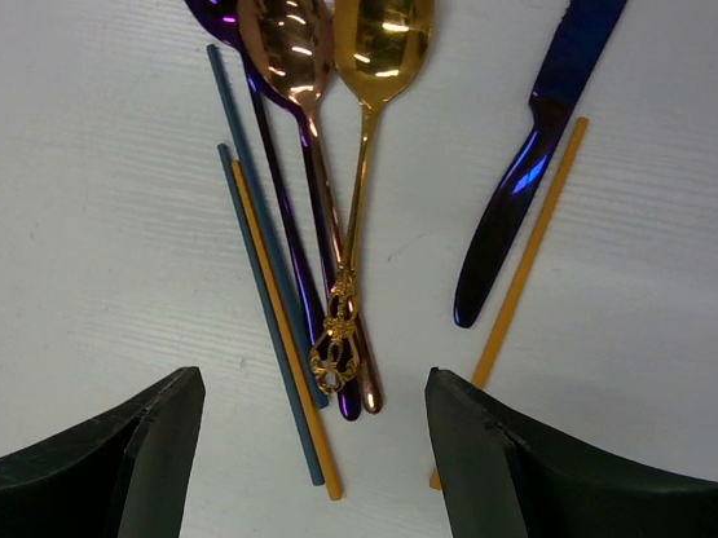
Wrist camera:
Query: If a sheet slid horizontally across the camera's lens and covered the blue knife at (587, 29) before the gold spoon at (383, 38), which side did it come in from, right or left?
Result: right
Query: A tight bounding box around the gold spoon at (383, 38) must grow to also include the slim orange stick at (494, 342). Which side edge has to be pushed outward, the left or right one?
Result: right
Query: Which half, top or bottom, does the blue knife at (587, 29) occupy after the frame is given a three-quarter turn anticlockwise?
Result: bottom
Query: Does a band rising from the image's bottom edge touch the slim orange stick at (494, 342) before it touches the blue knife at (587, 29)?
Result: yes
